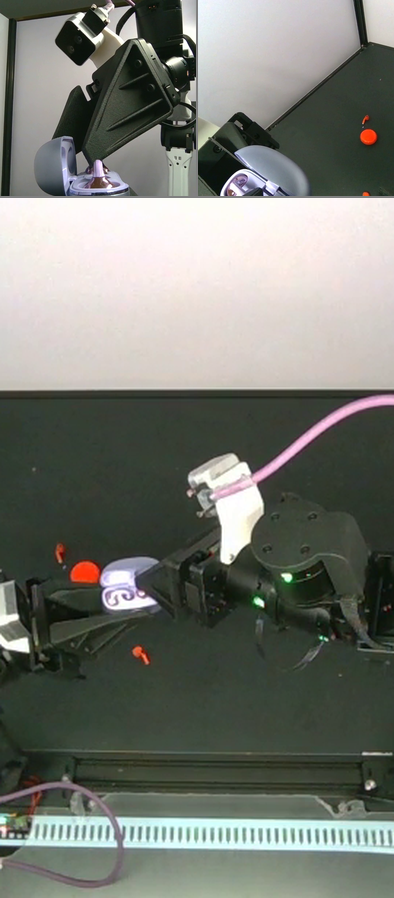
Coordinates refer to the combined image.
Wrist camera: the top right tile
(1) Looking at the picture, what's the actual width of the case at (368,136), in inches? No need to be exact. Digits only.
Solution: 2
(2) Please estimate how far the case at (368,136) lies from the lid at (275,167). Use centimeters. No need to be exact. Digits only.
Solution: 47
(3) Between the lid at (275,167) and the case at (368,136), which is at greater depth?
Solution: case
